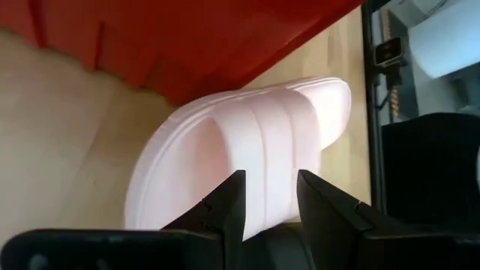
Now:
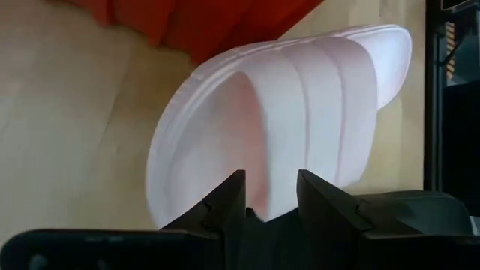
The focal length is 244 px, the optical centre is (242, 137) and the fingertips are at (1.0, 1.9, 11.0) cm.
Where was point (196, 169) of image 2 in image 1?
[169, 198]
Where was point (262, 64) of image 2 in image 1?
[228, 111]
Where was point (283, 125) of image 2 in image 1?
[244, 161]
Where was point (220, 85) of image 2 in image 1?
[193, 128]
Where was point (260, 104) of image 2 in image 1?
[226, 145]
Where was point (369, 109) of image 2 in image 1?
[313, 150]
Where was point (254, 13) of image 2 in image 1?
[223, 69]
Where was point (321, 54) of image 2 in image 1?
[275, 103]
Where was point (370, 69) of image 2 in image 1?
[314, 116]
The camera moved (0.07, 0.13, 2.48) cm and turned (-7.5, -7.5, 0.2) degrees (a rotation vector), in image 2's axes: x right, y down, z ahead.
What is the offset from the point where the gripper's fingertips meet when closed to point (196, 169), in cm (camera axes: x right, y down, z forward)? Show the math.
Match in image 1: (169, 198)
Lens distortion: small
Without the rotation = (169, 198) rotated by (7.5, 7.5, -0.2) degrees = (204, 164)
Disparity in x = 204 - 196 = 8 px, too small to triangulate
Estimated depth: about 11.8 cm
Right of the camera = (x - centre x) * depth / focal length = (196 - 242) * 11.8 / 244 = -2.2 cm
Down from the camera = (y - centre y) * depth / focal length = (169 - 137) * 11.8 / 244 = 1.5 cm
From the fingertips = (right, down, depth) - fingertips = (-2.2, 1.5, 11.8) - (1.0, 1.9, 11.0) = (-3.2, -0.4, 0.8) cm
Between the fingers? maybe
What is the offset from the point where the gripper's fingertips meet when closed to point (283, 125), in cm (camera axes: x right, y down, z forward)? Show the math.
Match in image 1: (244, 161)
Lens distortion: small
Without the rotation = (244, 161) rotated by (7.5, 7.5, -0.2) degrees = (276, 129)
Disparity in x = 276 - 283 = -7 px, too small to triangulate
Estimated depth: about 10.6 cm
Right of the camera = (x - centre x) * depth / focal length = (283 - 242) * 10.6 / 244 = 1.8 cm
Down from the camera = (y - centre y) * depth / focal length = (125 - 137) * 10.6 / 244 = -0.5 cm
From the fingertips = (right, down, depth) - fingertips = (1.8, -0.5, 10.6) - (1.0, 1.9, 11.0) = (0.8, -2.4, -0.4) cm
Between the fingers? no
